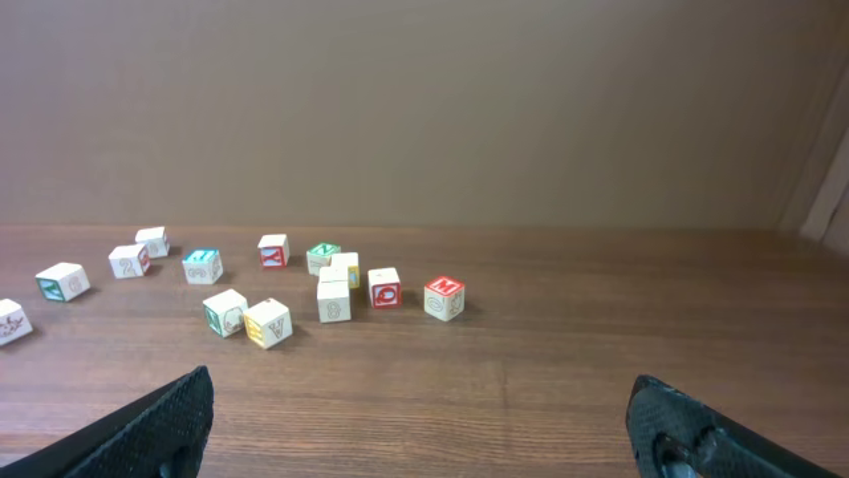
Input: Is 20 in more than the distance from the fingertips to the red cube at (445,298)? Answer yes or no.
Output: Yes
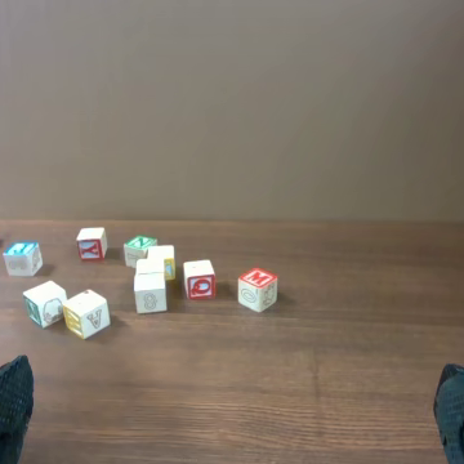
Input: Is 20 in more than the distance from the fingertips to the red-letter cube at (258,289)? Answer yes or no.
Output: Yes
